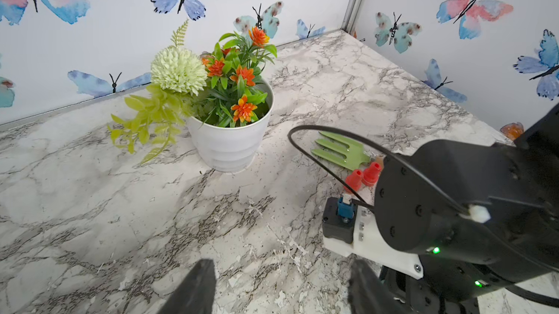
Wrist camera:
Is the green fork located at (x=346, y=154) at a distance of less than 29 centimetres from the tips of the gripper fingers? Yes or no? No.
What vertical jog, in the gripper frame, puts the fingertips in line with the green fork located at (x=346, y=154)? 16.3 centimetres down.
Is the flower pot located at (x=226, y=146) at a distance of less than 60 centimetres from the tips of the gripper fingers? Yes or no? Yes.
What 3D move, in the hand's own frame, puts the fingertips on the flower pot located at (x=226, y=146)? 6.9 centimetres left, then 8.7 centimetres down, then 22.8 centimetres forward.
